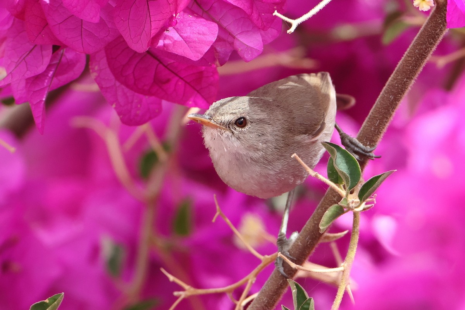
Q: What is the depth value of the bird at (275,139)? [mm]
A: Seen from the camera, the bird at (275,139) lies at a depth of 268 millimetres.
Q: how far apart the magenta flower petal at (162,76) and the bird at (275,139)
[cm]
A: The vector from the magenta flower petal at (162,76) to the bird at (275,139) has a length of 4.7 centimetres.
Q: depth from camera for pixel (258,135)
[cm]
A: The camera is separated from pixel (258,135) by 27.0 centimetres.
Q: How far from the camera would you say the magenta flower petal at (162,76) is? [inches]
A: The magenta flower petal at (162,76) appears at a camera distance of 9.9 inches.
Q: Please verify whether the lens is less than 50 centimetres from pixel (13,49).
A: yes
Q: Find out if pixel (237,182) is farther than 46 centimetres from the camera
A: no
